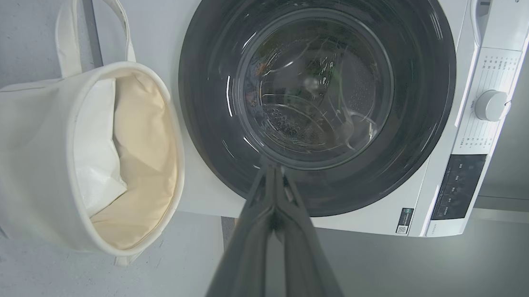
The distance between the lens and the dial is 36.2 centimeters.
The dark control panel is at a depth of 44.0 centimeters.
The dial has a width of 4.4 centimeters.
